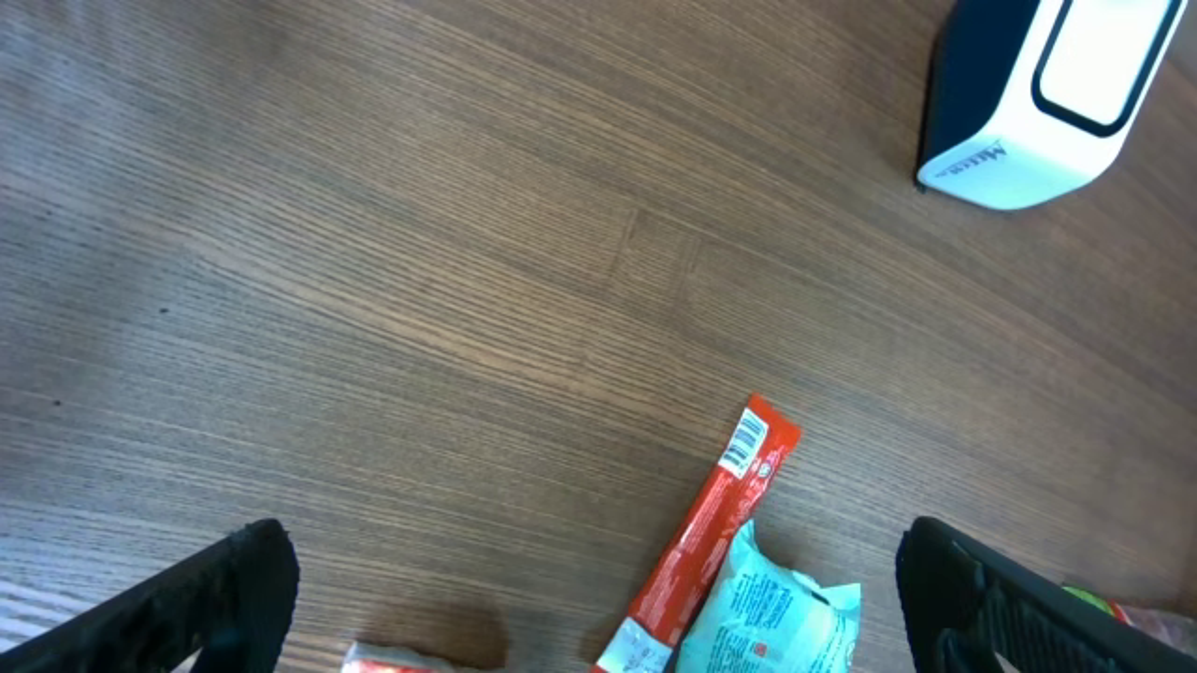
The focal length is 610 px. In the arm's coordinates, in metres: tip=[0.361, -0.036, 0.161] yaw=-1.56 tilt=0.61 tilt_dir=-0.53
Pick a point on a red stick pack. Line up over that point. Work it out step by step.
Red stick pack: at (767, 436)
Where the gripper would land: (460, 438)
Error right in the image ≈ 0.154 m
Error up in the image ≈ -0.004 m
Image right, in the arm's axes = (cos(yaw), sin(yaw)) = (cos(-1.56), sin(-1.56)) = (0.011, -1.000)
Image up, in the arm's axes = (-sin(yaw), cos(yaw)) = (1.000, 0.011)
Move = error right × image right + error up × image up = 0.154 × (0.011, -1.000) + (-0.004) × (1.000, 0.011) = (-0.002, -0.154) m
Goal = tip + move = (0.361, -0.036) + (-0.002, -0.154) = (0.359, -0.190) m
Distance to move = √((-0.002)² + (-0.154)²) = 0.154 m
Already lined up (within 0.02 m)? 0.154 ≥ 0.02, so no
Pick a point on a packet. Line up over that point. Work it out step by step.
Packet: at (778, 625)
Where the gripper would land: (460, 438)
Error right in the image ≈ 0.137 m
Error up in the image ≈ -0.083 m
Image right, in the arm's axes = (cos(yaw), sin(yaw)) = (cos(-1.56), sin(-1.56)) = (0.011, -1.000)
Image up, in the arm's axes = (-sin(yaw), cos(yaw)) = (1.000, 0.011)
Move = error right × image right + error up × image up = 0.137 × (0.011, -1.000) + (-0.083) × (1.000, 0.011) = (-0.081, -0.138) m
Goal = tip + move = (0.361, -0.036) + (-0.081, -0.138) = (0.280, -0.174) m
Distance to move = √((-0.081)² + (-0.138)²) = 0.160 m
Already lined up (within 0.02 m)? 0.160 ≥ 0.02, so no
